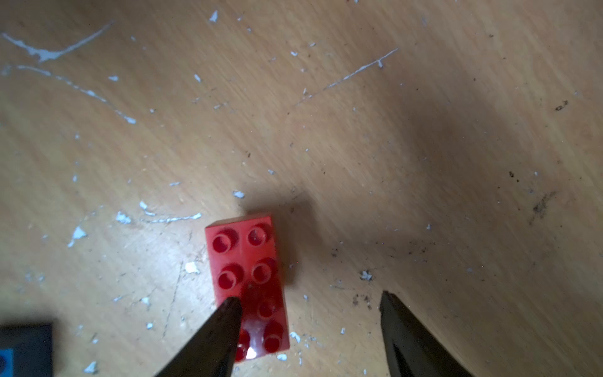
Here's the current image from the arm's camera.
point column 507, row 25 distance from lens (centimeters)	16.1
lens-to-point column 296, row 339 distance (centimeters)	14.2
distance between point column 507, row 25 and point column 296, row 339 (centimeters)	26.6
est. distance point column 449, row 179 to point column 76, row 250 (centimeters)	24.8
